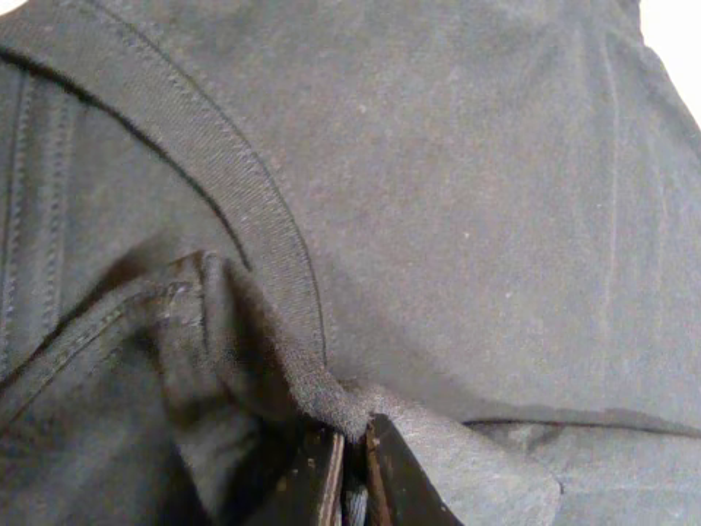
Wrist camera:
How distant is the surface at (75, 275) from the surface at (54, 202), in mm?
17 mm
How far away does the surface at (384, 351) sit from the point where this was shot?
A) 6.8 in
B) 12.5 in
A) 6.8 in
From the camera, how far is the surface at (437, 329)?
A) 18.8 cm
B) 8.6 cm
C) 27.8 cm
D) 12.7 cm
A) 18.8 cm
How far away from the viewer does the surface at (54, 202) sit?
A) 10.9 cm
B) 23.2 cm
A) 10.9 cm
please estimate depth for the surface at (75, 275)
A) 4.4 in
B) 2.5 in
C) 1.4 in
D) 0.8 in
A) 4.4 in
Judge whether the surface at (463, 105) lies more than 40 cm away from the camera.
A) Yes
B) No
B) No
